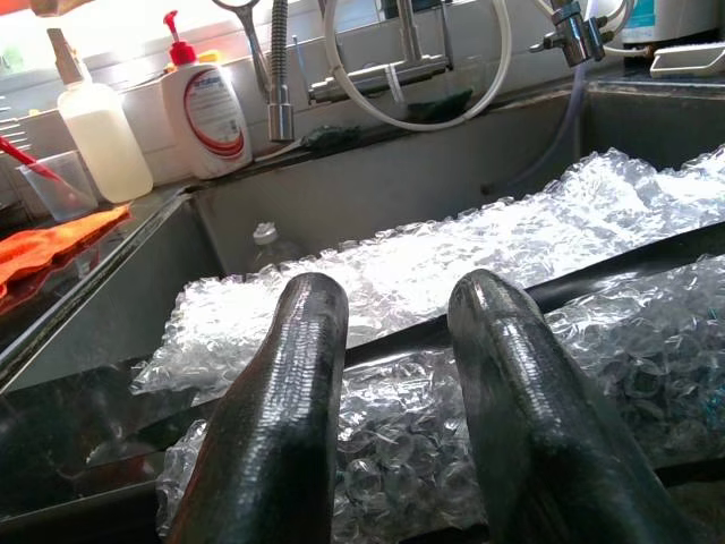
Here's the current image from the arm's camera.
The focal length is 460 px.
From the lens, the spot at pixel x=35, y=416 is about 17.9 cm away.
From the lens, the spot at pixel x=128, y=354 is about 34.0 cm away.
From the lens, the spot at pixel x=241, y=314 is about 16.2 cm away.
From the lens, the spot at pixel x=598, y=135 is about 54.8 cm away.
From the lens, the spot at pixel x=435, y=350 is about 12.5 cm away.
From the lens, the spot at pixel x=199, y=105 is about 53.9 cm away.
